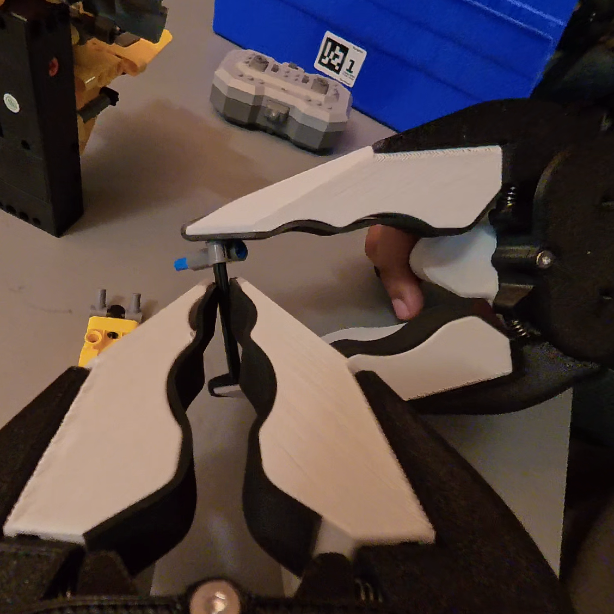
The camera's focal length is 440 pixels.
**Question:** What is the distance between the camera and point (111, 43)? Use a full sentence.
**Answer:** Looking through the camera, point (111, 43) is about 19.0 cm away.

**Question:** What margin of depth does point (588, 137) have over point (93, 370)? Use a full sentence.
**Answer:** Compared with point (93, 370), point (588, 137) is farther from the lens by 7.3 cm.

**Question:** Depth estimate for point (382, 308), please. Use a full sentence.
**Answer:** Seen from the camera, point (382, 308) lies at a depth of 27.3 cm.

**Question:** is point (301, 195) more distant from the lens than point (331, 137)
**Answer:** Nope

**Question:** Given 9 cm, is point (450, 386) nearer the camera than that?
**Answer:** Nope

